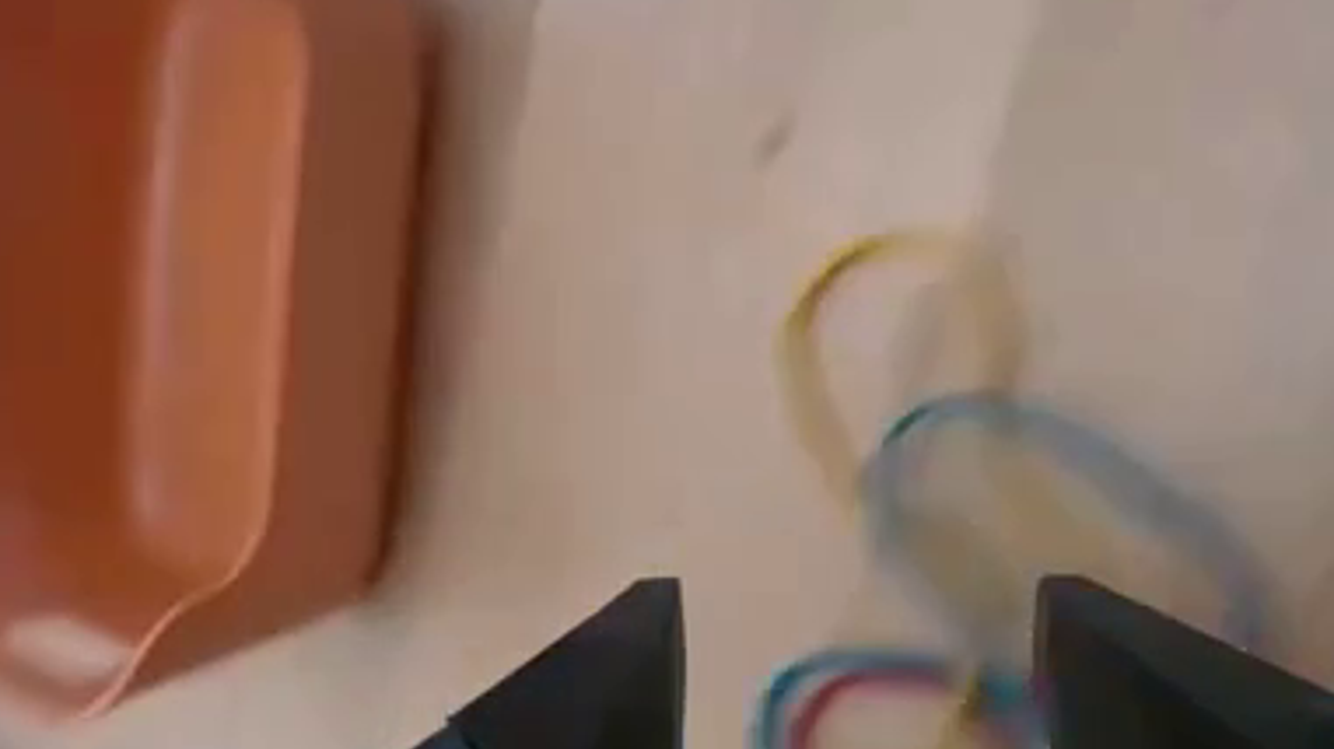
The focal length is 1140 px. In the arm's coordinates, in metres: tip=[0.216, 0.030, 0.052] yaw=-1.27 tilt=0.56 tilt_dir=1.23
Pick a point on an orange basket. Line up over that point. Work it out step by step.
Orange basket: pixel (138, 54)
Going straight down, the gripper lands at: (1020, 571)
Gap right in the image ~ -0.196 m
Gap up in the image ~ 0.105 m
Image right, in the arm's axes = (cos(yaw), sin(yaw)) = (cos(-1.27), sin(-1.27)) = (0.296, -0.955)
Image up, in the arm's axes = (-sin(yaw), cos(yaw)) = (0.955, 0.296)
Move = gap right * image right + gap up * image up = -0.196 * (0.296, -0.955) + 0.105 * (0.955, 0.296) = (0.042, 0.218) m
Target = tip + move = (0.216, 0.030) + (0.042, 0.218) = (0.258, 0.248) m
Length of the move = sqrt(0.042**2 + 0.218**2) = 0.222 m
Lined up already (within 0.02 m)? 0.222 >= 0.02, so no
